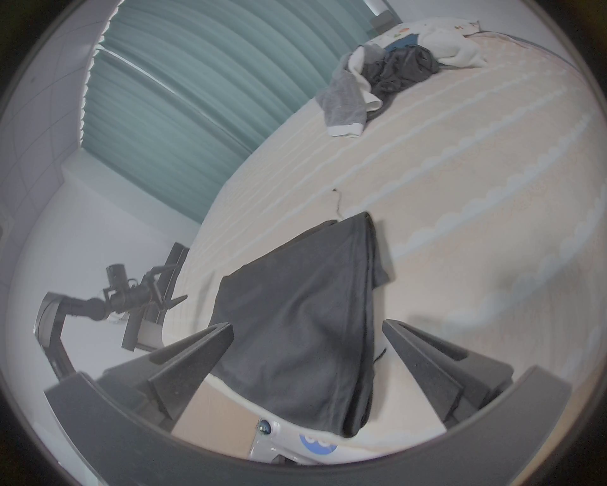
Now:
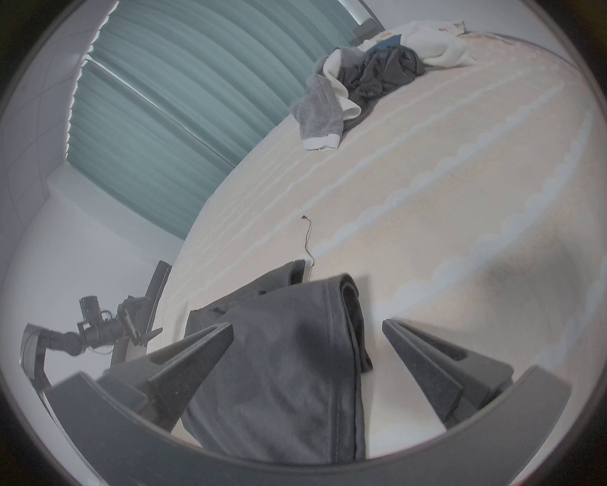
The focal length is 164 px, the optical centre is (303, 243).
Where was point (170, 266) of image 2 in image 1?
[186, 247]
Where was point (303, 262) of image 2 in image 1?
[335, 221]
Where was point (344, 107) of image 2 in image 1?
[367, 100]
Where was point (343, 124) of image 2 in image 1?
[366, 115]
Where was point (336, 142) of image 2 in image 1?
[360, 130]
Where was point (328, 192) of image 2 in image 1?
[355, 171]
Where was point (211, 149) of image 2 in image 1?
[229, 135]
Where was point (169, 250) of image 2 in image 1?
[185, 232]
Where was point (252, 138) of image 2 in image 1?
[270, 125]
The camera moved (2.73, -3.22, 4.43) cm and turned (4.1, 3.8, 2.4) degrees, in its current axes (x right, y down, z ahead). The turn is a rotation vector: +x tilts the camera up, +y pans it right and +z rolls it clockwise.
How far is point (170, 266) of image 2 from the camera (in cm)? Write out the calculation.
Same point in image 1: (186, 247)
Lens distortion: too large to triangulate
Depth ≈ 198.2 cm
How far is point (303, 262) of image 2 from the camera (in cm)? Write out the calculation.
Same point in image 1: (335, 221)
Lens distortion: small
With the camera's turn undone = (335, 221) rotated by (-4.1, -3.8, -2.4) degrees = (323, 232)
Disparity in y = 232 - 262 = -30 px
Pixels from centre = 232 - 243 = -11 px
Depth = (focal length * move down - pixels from centre * move ahead) / disparity = (164 * (-3.22) - (-11) * 4.43) / (-30) = (-528.08 - (-48.73)) / (-30) = -479.35 / (-30) = 16.0 cm
